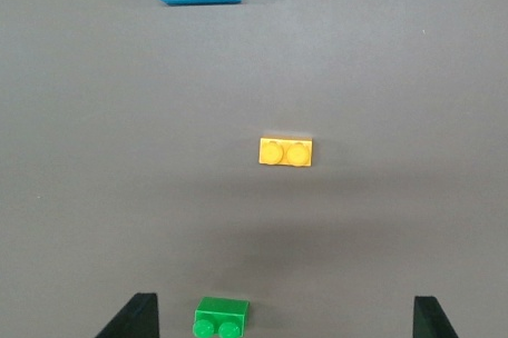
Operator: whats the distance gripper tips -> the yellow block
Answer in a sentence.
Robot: The gap is 36.2cm.
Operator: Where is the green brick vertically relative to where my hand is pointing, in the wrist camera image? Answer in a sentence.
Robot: Jog 19.7cm down.
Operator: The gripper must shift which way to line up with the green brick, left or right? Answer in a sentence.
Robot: For the green brick, it's left.
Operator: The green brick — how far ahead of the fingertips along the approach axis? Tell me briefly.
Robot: Close to 36.8cm.
